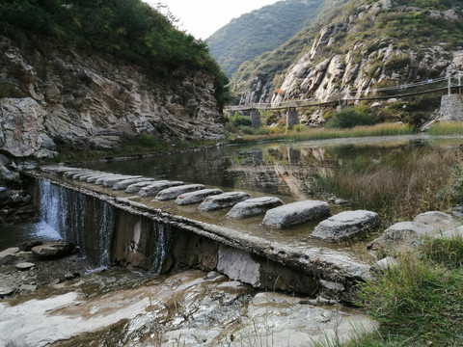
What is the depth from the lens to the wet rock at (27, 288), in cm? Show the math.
Edges: (20, 287), (36, 288)
Physical span parallel to the image plane ≈ 18.4 cm
Span in pixels = √((36 − 20)² + (288 − 287)²) = 16 px
Focal length ≈ 310 px
Depth = focal length × physical span / span in pixels = 310 × 18.4 / 16 = 356.5 cm
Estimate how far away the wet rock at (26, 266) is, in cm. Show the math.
Edges: (15, 267), (34, 264)
Physical span parallel to the image plane ≈ 25.4 cm
Span in pixels = √((34 − 15)² + (267 − 264)²) = 19 px
Depth = focal length × physical span / span in pixels = 310 × 25.4 / 19 = 414.4 cm
